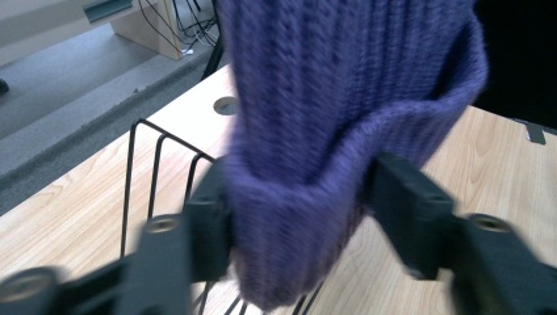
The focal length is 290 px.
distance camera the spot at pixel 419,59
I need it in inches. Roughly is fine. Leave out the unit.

4

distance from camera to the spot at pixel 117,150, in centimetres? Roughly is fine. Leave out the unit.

41

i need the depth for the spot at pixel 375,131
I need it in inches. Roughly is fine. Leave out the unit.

4

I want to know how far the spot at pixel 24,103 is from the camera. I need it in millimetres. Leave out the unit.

1339

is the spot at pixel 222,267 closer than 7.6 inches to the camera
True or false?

True.

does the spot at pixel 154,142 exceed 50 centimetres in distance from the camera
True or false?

False.

